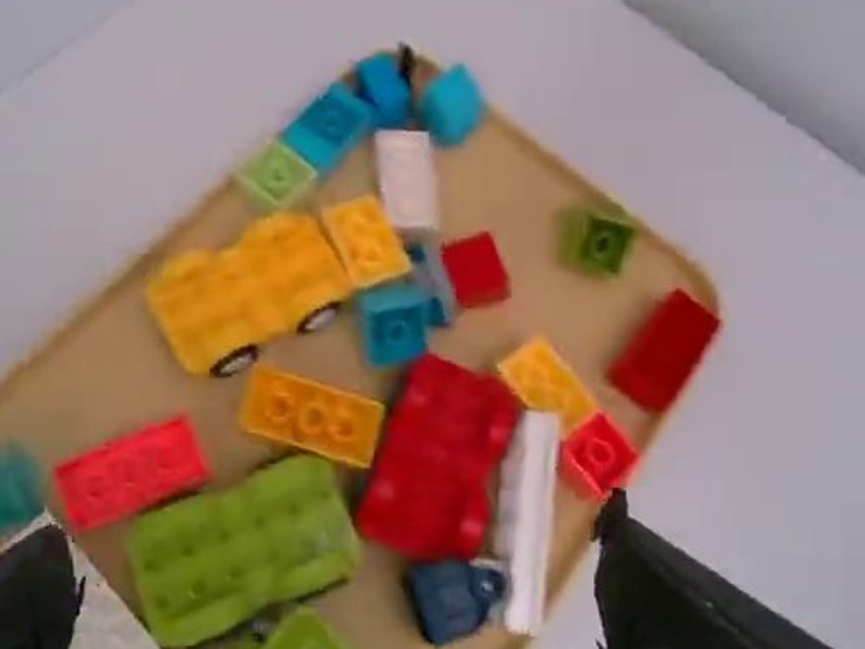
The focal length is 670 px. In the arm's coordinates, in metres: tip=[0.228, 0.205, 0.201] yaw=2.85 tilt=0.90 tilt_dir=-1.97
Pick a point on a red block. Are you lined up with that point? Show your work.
Red block: at (157, 462)
Spot straight below the gripper: (274, 602)
Error right in the picture: about -0.056 m
Error up in the picture: about 0.061 m
Picture right, in the arm's axes = (cos(yaw), sin(yaw)) = (cos(2.85), sin(2.85)) = (-0.958, 0.287)
Picture up, in the arm's axes = (-sin(yaw), cos(yaw)) = (-0.287, -0.958)
Move = error right * picture right + error up * picture up = -0.056 * (-0.958, 0.287) + 0.061 * (-0.287, -0.958) = (0.036, -0.075) m
Target = tip + move = (0.228, 0.205) + (0.036, -0.075) = (0.264, 0.130) m
Length of the move = sqrt(0.036^2 + (-0.075)^2) = 0.083 m
Lined up (within 0.02 m)? 0.083 >= 0.02, so no
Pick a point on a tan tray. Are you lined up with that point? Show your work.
Tan tray: at (103, 378)
Spot straight below the gripper: (274, 602)
Error right in the picture: about -0.088 m
Error up in the picture: about 0.105 m
Picture right, in the arm's axes = (cos(yaw), sin(yaw)) = (cos(2.85), sin(2.85)) = (-0.958, 0.287)
Picture up, in the arm's axes = (-sin(yaw), cos(yaw)) = (-0.287, -0.958)
Move = error right * picture right + error up * picture up = -0.088 * (-0.958, 0.287) + 0.105 * (-0.287, -0.958) = (0.054, -0.126) m
Target = tip + move = (0.228, 0.205) + (0.054, -0.126) = (0.282, 0.079) m
Length of the move = sqrt(0.054^2 + (-0.126)^2) = 0.137 m
Lined up (within 0.02 m)? 0.137 >= 0.02, so no
